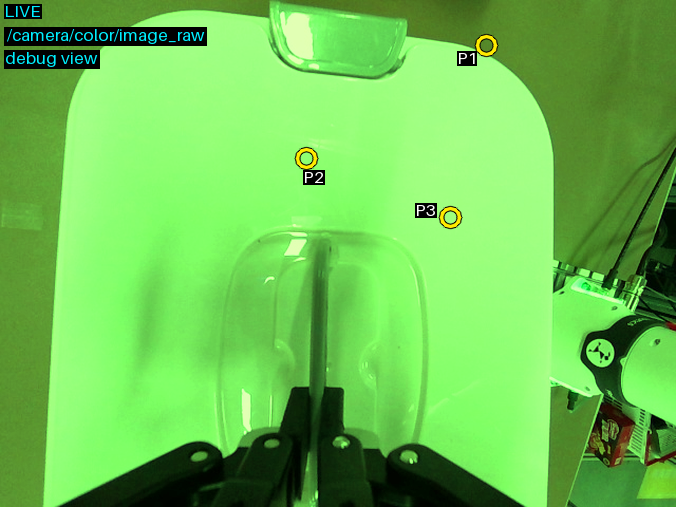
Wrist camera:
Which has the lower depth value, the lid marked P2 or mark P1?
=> The lid marked P2.
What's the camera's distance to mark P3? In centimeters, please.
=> Roughly 20.1 cm.
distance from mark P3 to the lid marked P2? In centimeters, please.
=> Roughly 7.5 cm.
